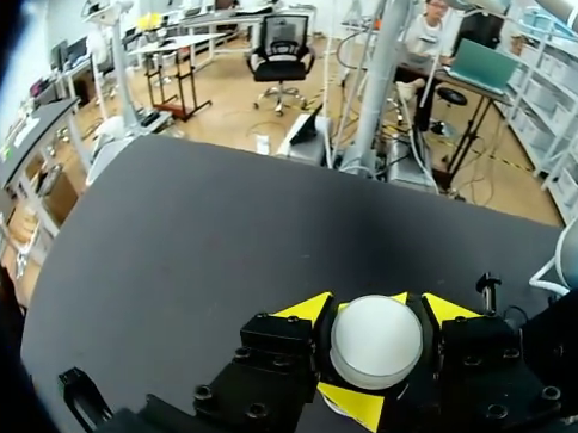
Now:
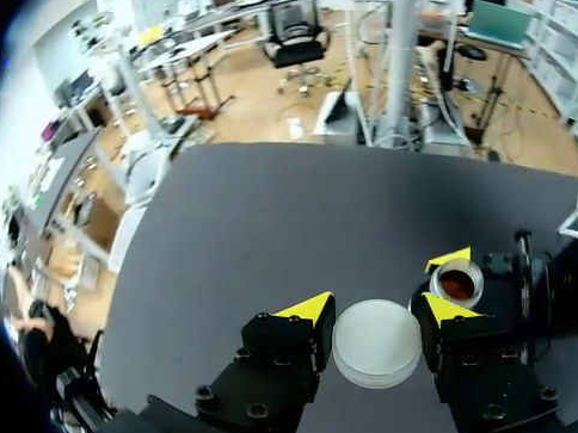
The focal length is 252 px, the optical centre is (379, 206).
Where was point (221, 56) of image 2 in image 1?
[209, 60]
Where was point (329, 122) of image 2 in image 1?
[294, 143]
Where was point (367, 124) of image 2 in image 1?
[332, 152]
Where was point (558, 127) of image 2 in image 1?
[530, 179]
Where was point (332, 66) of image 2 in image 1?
[312, 90]
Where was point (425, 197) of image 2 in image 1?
[374, 229]
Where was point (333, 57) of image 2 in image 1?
[314, 82]
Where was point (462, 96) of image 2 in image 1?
[436, 139]
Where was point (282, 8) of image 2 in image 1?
[276, 24]
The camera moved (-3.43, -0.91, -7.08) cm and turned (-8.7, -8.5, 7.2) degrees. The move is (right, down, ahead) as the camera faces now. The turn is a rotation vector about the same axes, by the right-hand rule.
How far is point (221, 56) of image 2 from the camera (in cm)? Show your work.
Match in image 1: (209, 60)
Lens distortion: too large to triangulate
Estimated depth ~ 278.3 cm
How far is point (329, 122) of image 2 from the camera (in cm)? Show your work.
Match in image 1: (294, 143)
Lens distortion: small
With the camera's turn undone = (294, 143) rotated by (8.7, 8.5, -7.2) degrees = (321, 113)
Disparity in y = 113 - 122 = -9 px, too small to triangulate
Estimated depth ~ 124.2 cm
